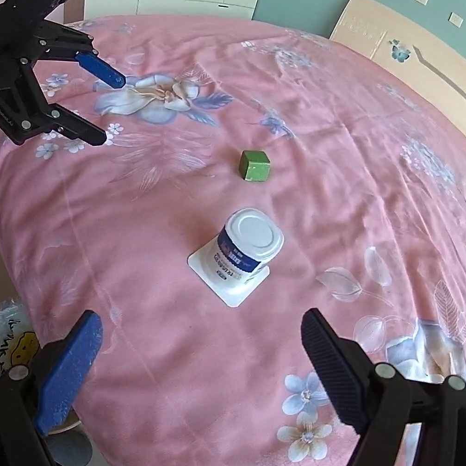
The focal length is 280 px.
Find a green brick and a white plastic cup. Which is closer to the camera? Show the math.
Green brick: at (253, 163), depth ≈ 33.4 cm
White plastic cup: at (251, 240), depth ≈ 21.2 cm
Depths: 21.2 < 33.4
Closer: white plastic cup
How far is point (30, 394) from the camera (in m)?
0.063
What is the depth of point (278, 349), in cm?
22.2
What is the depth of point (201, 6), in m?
1.707
